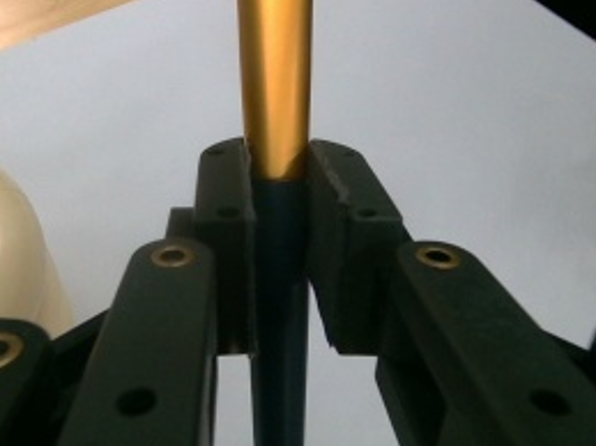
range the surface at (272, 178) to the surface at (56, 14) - 347 mm
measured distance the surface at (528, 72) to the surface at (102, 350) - 437 mm
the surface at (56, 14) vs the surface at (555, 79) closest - the surface at (56, 14)
